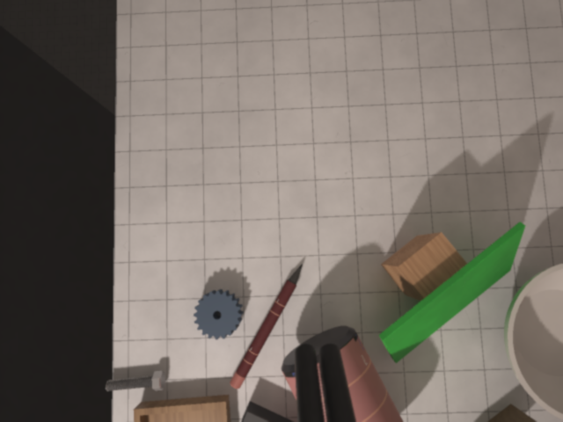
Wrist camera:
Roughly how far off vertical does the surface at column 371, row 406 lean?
60 degrees.
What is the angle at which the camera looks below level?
84 degrees.
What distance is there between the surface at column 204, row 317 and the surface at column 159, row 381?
7.3 centimetres.
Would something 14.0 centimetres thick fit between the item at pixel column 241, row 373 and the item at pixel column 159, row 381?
No.
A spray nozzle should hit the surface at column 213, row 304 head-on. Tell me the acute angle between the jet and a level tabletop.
90 degrees.
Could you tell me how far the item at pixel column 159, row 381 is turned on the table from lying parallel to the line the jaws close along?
5 degrees.
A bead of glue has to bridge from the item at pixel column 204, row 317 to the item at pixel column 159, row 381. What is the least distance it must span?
5.5 centimetres.
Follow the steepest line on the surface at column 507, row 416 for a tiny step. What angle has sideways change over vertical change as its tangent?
0 degrees.
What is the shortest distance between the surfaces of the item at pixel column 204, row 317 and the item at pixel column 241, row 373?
1.9 centimetres.
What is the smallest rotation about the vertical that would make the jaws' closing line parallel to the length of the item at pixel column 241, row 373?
60 degrees.
